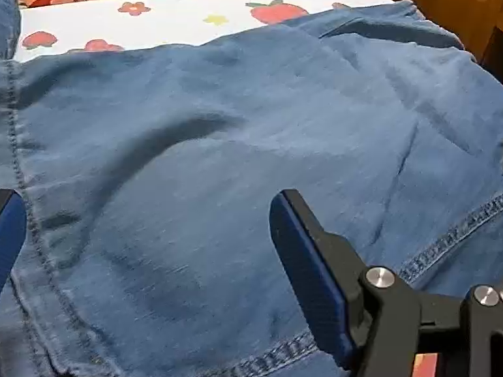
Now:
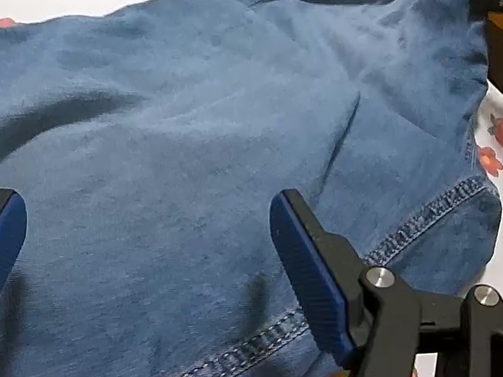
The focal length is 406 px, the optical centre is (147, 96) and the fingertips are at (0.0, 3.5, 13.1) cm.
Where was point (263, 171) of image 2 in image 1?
[348, 183]
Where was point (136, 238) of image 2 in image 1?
[257, 233]
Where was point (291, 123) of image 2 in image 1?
[366, 143]
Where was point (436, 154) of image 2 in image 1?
[478, 173]
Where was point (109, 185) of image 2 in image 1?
[233, 190]
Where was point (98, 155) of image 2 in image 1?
[220, 166]
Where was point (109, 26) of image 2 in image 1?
[213, 55]
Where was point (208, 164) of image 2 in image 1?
[306, 176]
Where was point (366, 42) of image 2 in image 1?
[419, 75]
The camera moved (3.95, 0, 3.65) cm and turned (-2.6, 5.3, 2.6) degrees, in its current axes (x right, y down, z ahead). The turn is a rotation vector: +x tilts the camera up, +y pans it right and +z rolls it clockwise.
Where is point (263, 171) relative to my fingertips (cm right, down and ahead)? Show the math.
Match in image 1: (348, 183)
Lens distortion: too large to triangulate
Depth: about 16.3 cm
Right of the camera: about 4.9 cm
Down from the camera: about 3.1 cm
From the fingertips = (right, down, depth) - fingertips = (4.9, 3.1, 16.3) - (0.0, 3.5, 13.1) = (4.9, -0.4, 3.2) cm
Is that point where the fingertips would close? no
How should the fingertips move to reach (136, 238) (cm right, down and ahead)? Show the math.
Match in image 1: (257, 233)
Lens distortion: too large to triangulate
Depth: about 13.9 cm
Right of the camera: about -0.4 cm
Down from the camera: about 5.1 cm
From the fingertips = (right, down, depth) - fingertips = (-0.4, 5.1, 13.9) - (0.0, 3.5, 13.1) = (-0.4, 1.6, 0.8) cm
Is that point where the fingertips would close? maybe
